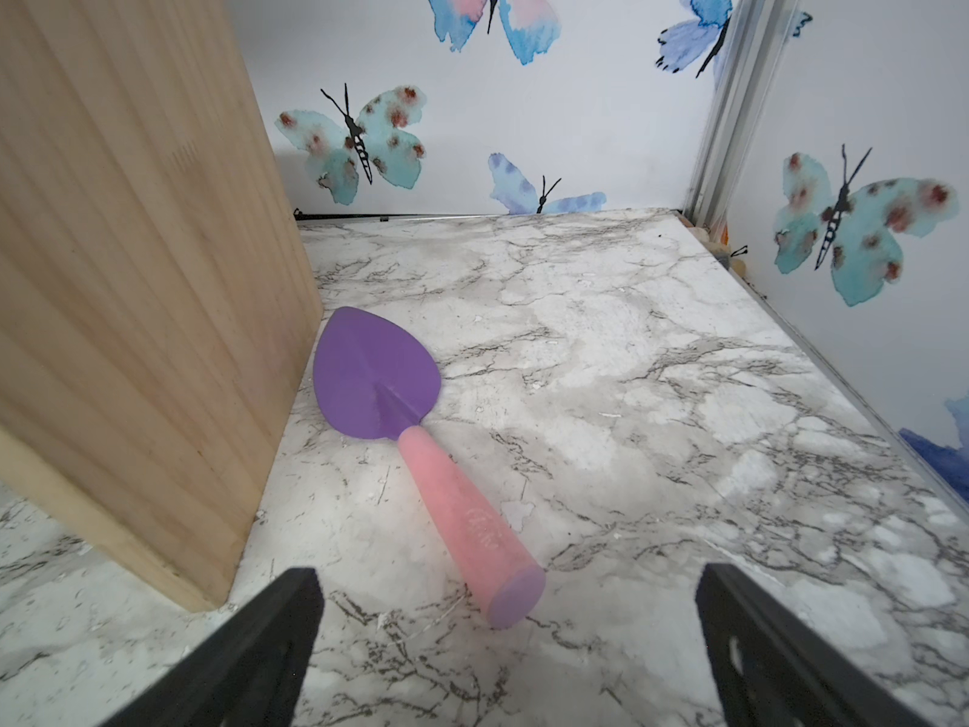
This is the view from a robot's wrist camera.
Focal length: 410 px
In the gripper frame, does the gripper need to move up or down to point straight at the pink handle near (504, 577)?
down
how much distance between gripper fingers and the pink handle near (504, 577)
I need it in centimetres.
5.0 centimeters
